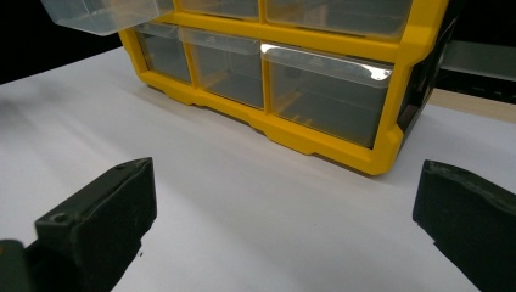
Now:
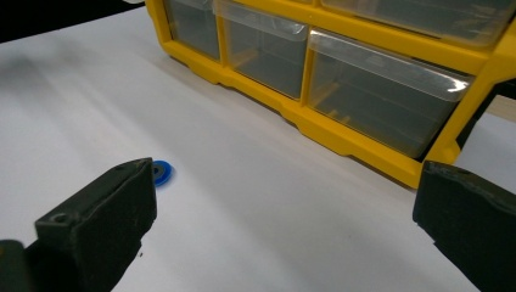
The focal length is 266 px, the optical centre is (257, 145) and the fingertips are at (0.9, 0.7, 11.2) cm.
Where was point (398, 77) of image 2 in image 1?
[336, 73]
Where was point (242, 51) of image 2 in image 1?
[212, 73]
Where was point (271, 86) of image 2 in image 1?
[240, 101]
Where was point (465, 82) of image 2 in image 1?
[389, 70]
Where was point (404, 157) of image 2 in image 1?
[360, 147]
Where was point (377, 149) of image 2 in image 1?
[336, 143]
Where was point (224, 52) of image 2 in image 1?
[194, 75]
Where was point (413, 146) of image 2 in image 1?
[366, 137]
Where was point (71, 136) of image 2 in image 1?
[50, 163]
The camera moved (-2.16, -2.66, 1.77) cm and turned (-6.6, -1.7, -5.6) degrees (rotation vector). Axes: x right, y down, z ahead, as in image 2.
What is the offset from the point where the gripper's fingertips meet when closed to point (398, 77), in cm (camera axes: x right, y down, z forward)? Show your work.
Match in image 1: (336, 73)
Lens distortion: small
Without the rotation = (336, 73) rotated by (6.6, 1.7, 5.6) degrees = (356, 47)
Parallax in x = 356 - 398 = -42 px
Pixels from centre = 356 - 257 = 99 px
Depth = (focal length · move right - pixels from centre · move ahead) / parallax = (266 · (-2.16) - 99 · 1.77) / (-42) = (-574.56 - 175.23) / (-42) = -749.79 / (-42) = 17.9 cm
Right of the camera ≈ 9.6 cm
Down from the camera ≈ -4.7 cm
From the fingertips = (right, down, depth) - fingertips = (9.6, -4.7, 17.9) - (0.9, 0.7, 11.2) = (8.7, -5.4, 6.7) cm
Between the fingers? no
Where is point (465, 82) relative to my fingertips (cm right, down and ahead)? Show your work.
Match in image 1: (389, 70)
Lens distortion: small
Without the rotation = (389, 70) rotated by (6.6, 1.7, 5.6) degrees = (413, 49)
Parallax in x = 413 - 465 = -52 px
Pixels from centre = 413 - 257 = 156 px
Depth = (focal length · move right - pixels from centre · move ahead) / parallax = (266 · (-2.16) - 156 · 1.77) / (-52) = (-574.56 - 276.12) / (-52) = -850.68 / (-52) = 16.4 cm
Right of the camera ≈ 13.0 cm
Down from the camera ≈ -4.0 cm
From the fingertips = (right, down, depth) - fingertips = (13.0, -4.0, 16.4) - (0.9, 0.7, 11.2) = (12.1, -4.7, 5.2) cm
Between the fingers? no
